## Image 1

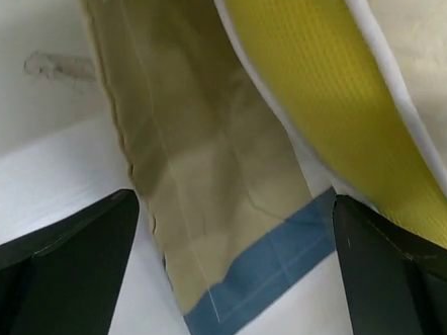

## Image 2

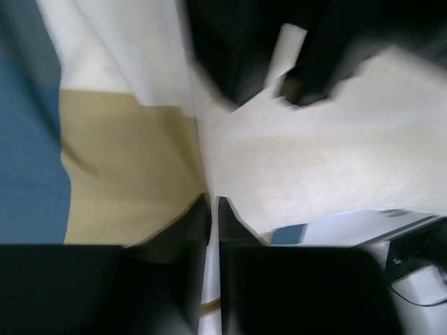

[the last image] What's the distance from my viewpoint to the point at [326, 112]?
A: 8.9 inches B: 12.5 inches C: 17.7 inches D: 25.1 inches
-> A
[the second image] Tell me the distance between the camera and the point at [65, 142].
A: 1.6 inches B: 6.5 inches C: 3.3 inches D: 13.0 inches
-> B
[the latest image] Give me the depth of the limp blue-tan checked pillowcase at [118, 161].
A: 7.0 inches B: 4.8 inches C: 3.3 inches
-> A
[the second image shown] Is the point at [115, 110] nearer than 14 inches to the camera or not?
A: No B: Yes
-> B
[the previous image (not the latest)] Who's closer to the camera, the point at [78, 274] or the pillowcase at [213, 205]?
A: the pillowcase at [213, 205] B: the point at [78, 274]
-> B
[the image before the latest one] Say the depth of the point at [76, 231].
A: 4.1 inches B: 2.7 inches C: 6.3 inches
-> A
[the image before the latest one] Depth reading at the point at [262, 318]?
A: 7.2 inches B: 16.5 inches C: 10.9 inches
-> C
